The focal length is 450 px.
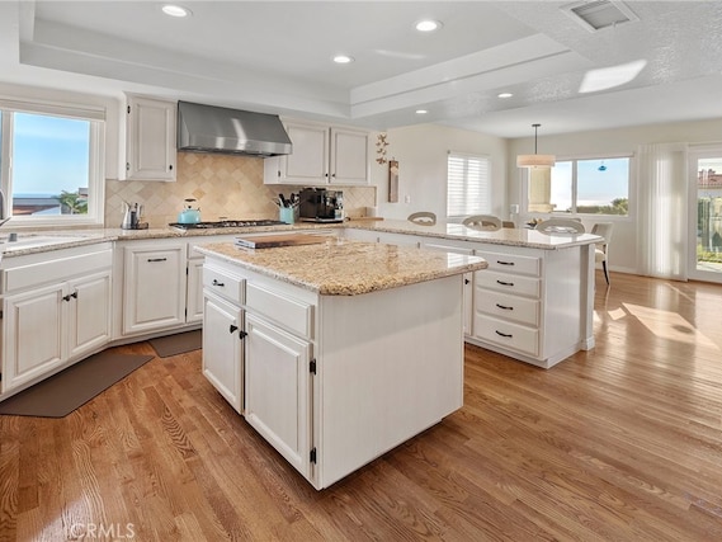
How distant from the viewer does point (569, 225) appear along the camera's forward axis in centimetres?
456

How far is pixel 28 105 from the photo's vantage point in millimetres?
3657

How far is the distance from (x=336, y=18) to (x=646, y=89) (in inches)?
148

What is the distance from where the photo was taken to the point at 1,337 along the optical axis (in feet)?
8.14

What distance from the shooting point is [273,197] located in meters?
5.13

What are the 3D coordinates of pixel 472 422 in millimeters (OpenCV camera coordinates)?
(596, 804, 2360)

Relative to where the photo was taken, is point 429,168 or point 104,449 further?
point 429,168

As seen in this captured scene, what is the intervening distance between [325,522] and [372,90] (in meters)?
3.99

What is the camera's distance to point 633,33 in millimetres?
2377

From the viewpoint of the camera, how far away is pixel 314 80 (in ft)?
14.1

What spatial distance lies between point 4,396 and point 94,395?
0.43 meters

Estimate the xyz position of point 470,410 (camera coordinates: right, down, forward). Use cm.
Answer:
(61, 78, 249)

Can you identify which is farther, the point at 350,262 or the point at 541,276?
the point at 541,276

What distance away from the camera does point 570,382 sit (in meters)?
2.86

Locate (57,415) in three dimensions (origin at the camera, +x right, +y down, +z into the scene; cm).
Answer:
(-161, 77, 243)

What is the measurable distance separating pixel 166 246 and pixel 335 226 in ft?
5.84

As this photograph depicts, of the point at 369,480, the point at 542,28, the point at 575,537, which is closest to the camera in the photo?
the point at 575,537

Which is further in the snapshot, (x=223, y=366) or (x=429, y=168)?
(x=429, y=168)

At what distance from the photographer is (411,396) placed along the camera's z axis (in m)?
2.05

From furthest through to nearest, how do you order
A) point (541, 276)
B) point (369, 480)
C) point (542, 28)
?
point (541, 276)
point (542, 28)
point (369, 480)

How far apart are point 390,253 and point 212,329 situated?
3.58 feet

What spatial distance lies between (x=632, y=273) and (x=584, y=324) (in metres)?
4.59

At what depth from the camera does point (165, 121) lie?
4.01 meters
